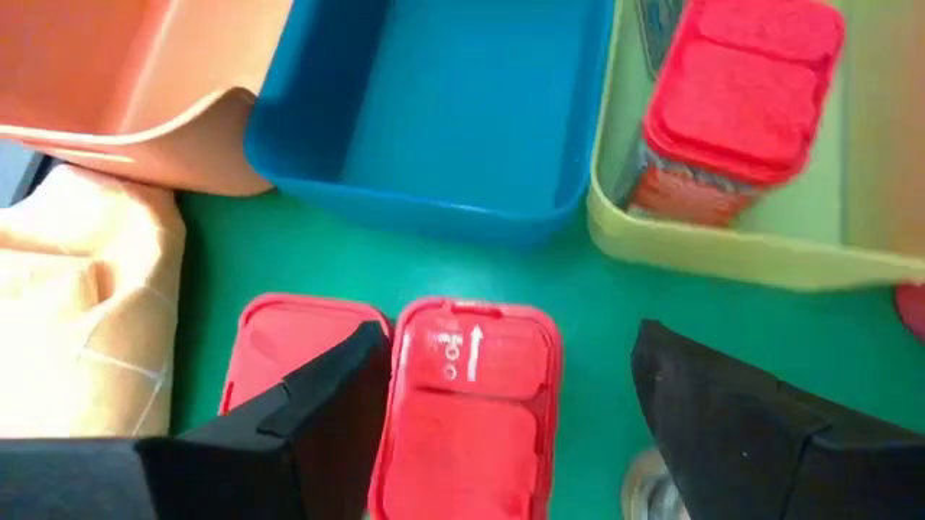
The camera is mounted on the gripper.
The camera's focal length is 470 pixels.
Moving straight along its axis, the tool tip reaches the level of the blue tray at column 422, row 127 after 6.3 in.
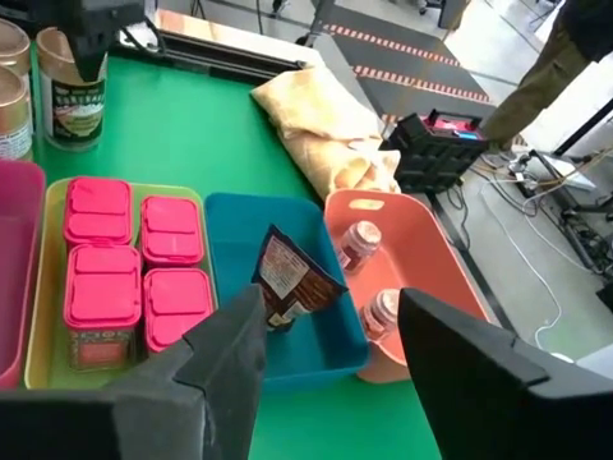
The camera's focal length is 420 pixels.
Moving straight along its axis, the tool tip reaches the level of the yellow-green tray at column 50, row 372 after 6.1 in.
